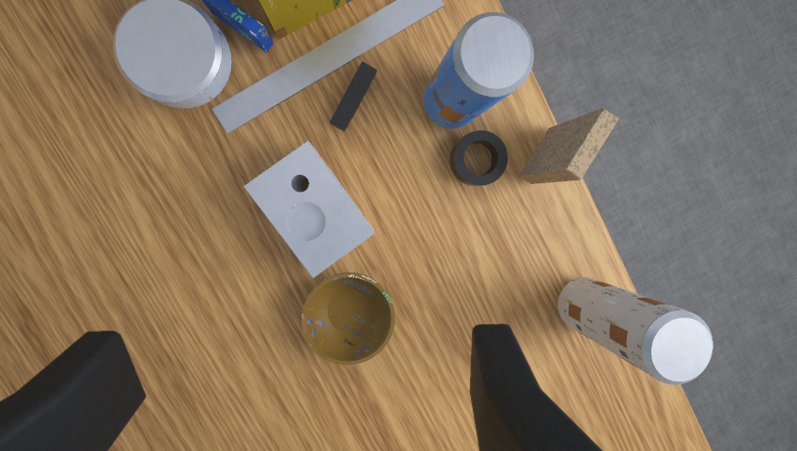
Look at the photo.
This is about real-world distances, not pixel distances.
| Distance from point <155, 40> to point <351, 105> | 0.16 m |
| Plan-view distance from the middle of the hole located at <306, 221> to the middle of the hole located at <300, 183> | 0.03 m |
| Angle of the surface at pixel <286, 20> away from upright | 0° |
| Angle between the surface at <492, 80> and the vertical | 90° |
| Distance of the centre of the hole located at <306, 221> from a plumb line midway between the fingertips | 0.04 m |
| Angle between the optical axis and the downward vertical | 6° |
